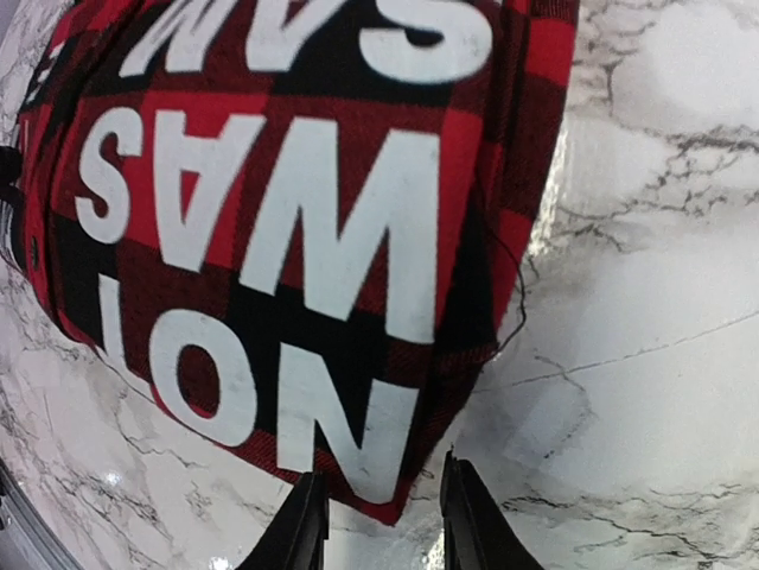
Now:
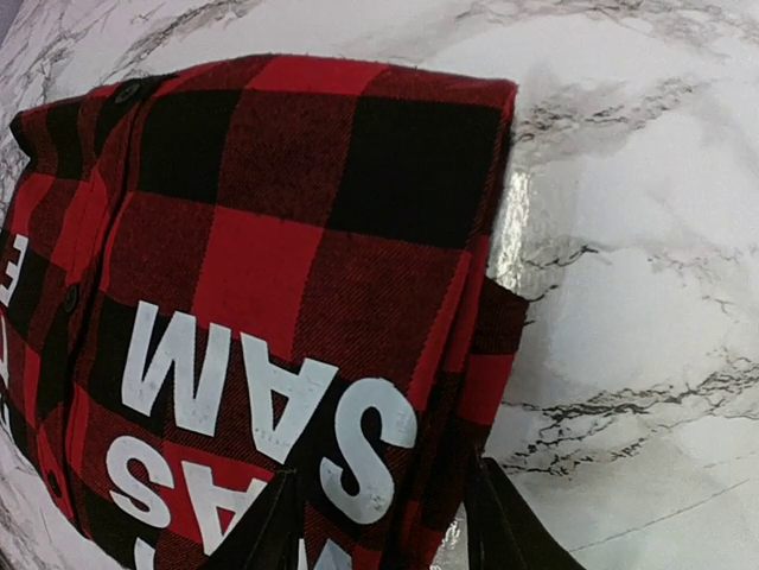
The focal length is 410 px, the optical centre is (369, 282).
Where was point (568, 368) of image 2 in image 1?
[682, 97]
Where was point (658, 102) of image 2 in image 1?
out of view
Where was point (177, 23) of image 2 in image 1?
out of view
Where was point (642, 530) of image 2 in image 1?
out of view
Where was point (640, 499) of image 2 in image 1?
out of view
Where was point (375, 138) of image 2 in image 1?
out of view
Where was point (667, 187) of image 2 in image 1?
out of view
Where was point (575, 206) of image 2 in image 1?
out of view
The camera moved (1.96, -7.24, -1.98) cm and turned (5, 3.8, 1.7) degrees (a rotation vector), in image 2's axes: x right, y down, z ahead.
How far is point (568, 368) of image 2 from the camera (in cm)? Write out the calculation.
In image 1: (682, 97)
Lens distortion: too large to triangulate
Depth by eye ≈ 11.2 cm
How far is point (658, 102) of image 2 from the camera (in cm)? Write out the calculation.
In image 1: out of view, so can't triangulate
Depth by eye ≈ 10.8 cm
